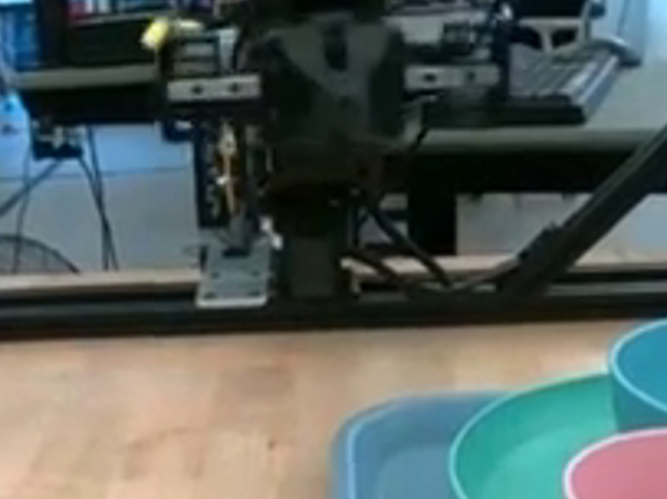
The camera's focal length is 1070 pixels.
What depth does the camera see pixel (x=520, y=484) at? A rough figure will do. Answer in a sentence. From the viewpoint of this photo, pixel (x=520, y=484) is 20 inches away.
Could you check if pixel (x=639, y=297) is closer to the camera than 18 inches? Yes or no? no
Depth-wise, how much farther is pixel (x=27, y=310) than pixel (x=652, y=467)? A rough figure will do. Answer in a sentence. Compared with pixel (x=652, y=467), pixel (x=27, y=310) is farther from the lens by 17 inches.
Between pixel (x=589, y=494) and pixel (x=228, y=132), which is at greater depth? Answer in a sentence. In this photo, of pixel (x=589, y=494) and pixel (x=228, y=132), the more distant one is pixel (x=228, y=132).
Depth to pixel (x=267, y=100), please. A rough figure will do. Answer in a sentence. Relative to the camera, pixel (x=267, y=100) sits at a depth of 23 inches.
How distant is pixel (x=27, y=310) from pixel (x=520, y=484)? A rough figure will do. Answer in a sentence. The estimated distance from pixel (x=27, y=310) to pixel (x=520, y=484) is 16 inches.
